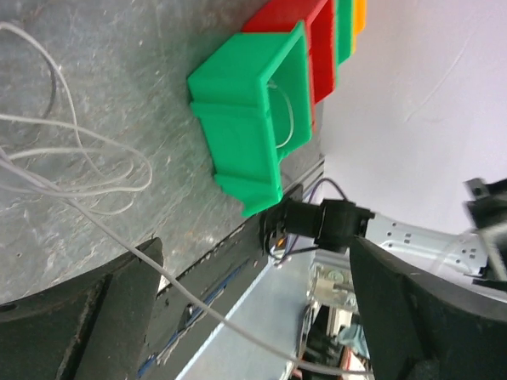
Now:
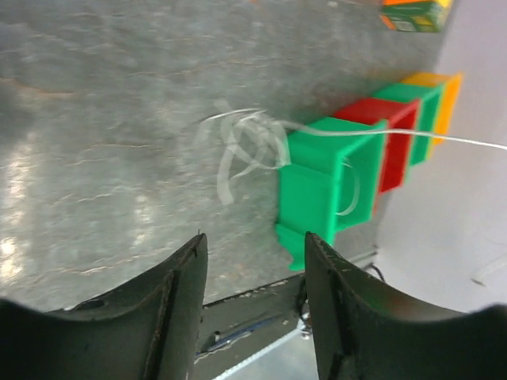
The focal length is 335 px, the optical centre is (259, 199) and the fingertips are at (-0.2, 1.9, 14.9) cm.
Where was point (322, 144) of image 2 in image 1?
[238, 72]
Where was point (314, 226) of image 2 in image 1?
[256, 165]
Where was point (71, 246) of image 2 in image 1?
out of view
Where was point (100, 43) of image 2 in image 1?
out of view
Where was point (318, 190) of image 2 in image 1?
[249, 128]
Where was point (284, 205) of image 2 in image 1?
[216, 152]
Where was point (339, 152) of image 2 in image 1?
[261, 77]
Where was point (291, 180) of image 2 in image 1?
[214, 124]
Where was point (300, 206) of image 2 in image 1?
[234, 149]
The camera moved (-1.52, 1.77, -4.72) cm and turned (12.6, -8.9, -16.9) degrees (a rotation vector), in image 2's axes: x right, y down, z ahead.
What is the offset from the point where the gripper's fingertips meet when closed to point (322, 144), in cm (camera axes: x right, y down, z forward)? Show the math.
Same point in image 1: (238, 72)
Lens distortion: small, but there's too little parallax to triangulate reliably
Depth by eye: about 34.0 cm
Right of the camera = (x - centre x) * depth / focal length = (322 - 259) * 34.0 / 335 = 6.4 cm
Down from the camera = (y - centre y) * depth / focal length = (144 - 199) * 34.0 / 335 = -5.6 cm
From the fingertips = (right, down, depth) - fingertips = (6.4, -5.6, 34.0) - (-0.2, 1.9, 14.9) = (6.6, -7.5, 19.1) cm
If I closed now, would that point be between the fingertips? no
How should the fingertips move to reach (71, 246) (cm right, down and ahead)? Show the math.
Same point in image 1: out of view, so can't triangulate
Depth by eye: about 22.3 cm
Right of the camera: about -12.7 cm
Down from the camera: about 3.2 cm
From the fingertips = (right, down, depth) - fingertips = (-12.7, 3.2, 22.3) - (-0.2, 1.9, 14.9) = (-12.5, 1.3, 7.4) cm
If I closed now, would that point be between the fingertips? no
